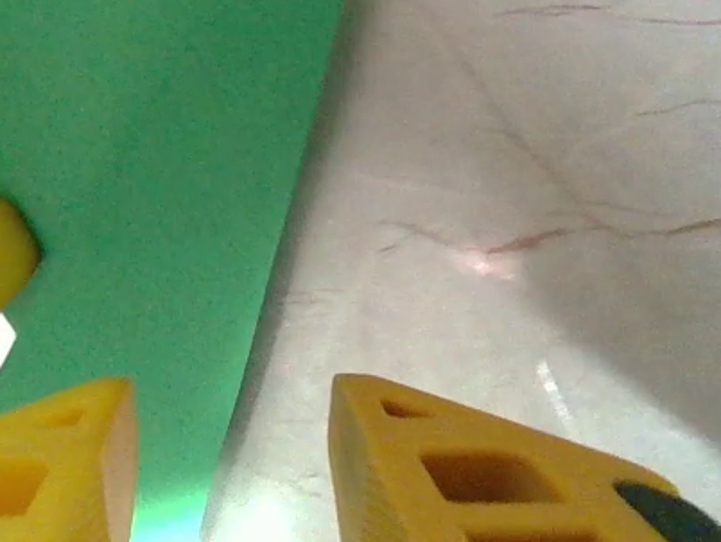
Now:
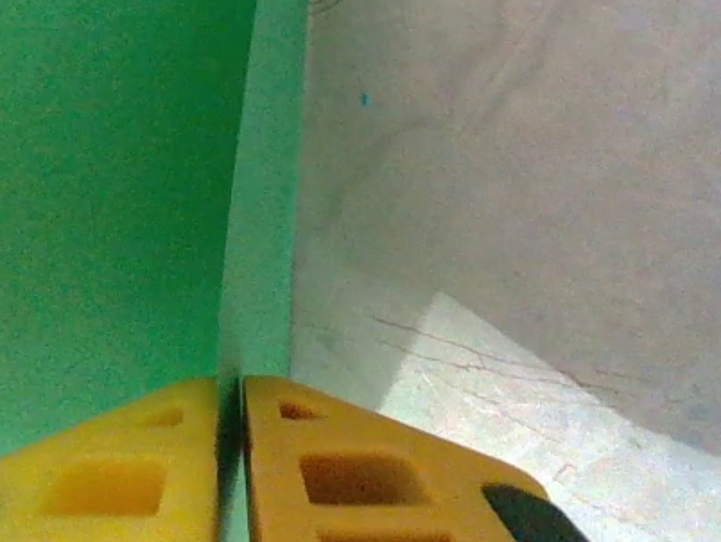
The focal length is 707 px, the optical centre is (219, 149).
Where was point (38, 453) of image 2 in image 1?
on the gripper
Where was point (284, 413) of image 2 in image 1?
on the gripper
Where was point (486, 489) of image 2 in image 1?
on the gripper
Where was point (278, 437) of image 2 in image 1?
on the gripper
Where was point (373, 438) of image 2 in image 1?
on the gripper
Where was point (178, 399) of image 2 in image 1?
on the gripper
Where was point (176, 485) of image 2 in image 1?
on the gripper
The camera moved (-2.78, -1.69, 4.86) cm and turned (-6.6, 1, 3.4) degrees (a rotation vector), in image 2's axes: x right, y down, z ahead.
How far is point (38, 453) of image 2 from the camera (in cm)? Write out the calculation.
Match in image 1: it moves with the camera, so can't triangulate
Depth by eye ≈ 7.0 cm
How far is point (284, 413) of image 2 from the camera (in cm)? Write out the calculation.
Match in image 1: it moves with the camera, so can't triangulate
Depth by eye ≈ 8.1 cm
